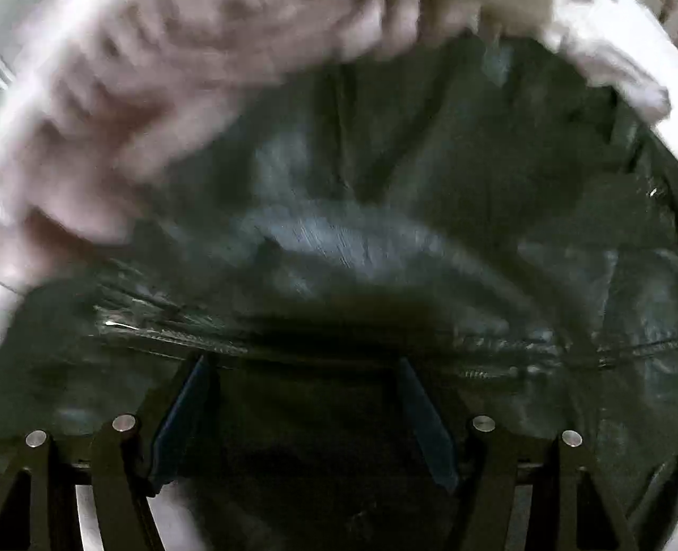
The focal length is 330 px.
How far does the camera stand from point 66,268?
0.17m

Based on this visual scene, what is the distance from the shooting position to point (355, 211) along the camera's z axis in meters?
0.15

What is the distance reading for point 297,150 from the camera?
0.16m

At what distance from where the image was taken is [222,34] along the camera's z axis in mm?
200

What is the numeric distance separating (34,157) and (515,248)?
1.258 ft

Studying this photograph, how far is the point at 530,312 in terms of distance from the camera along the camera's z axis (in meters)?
0.14

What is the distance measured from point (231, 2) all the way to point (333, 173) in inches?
8.68

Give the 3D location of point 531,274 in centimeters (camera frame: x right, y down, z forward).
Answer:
(9.8, -0.1, 14.6)

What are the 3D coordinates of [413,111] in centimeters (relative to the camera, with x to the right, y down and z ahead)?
(4.4, -9.2, 16.7)

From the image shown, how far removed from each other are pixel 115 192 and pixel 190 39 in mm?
147

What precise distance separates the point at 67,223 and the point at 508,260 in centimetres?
28.2

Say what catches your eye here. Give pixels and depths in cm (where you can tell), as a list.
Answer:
- black leather jacket (411,240)
- floral blanket (156,86): 19.3 cm

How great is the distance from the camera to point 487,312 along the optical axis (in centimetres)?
14.0

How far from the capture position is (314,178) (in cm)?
15.9

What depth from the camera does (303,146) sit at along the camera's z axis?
163 mm
